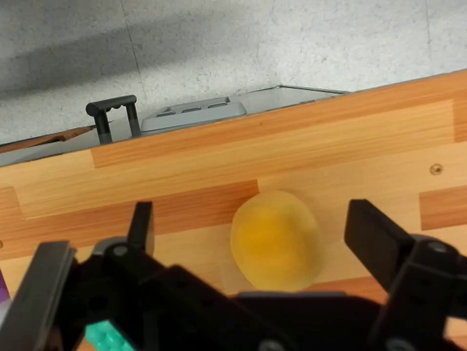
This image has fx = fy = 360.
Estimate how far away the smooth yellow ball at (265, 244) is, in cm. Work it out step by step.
True span ≈ 5.9 cm
Opposite edges: (232, 253), (318, 231)
Apparent span = √((318 - 232)² + (253 - 231)²) = 89 px
Depth = focal length × true span / apparent span = 360 × 5.9 / 89 = 23.9 cm
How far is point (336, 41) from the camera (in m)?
0.754
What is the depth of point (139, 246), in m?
0.121
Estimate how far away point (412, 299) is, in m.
0.087
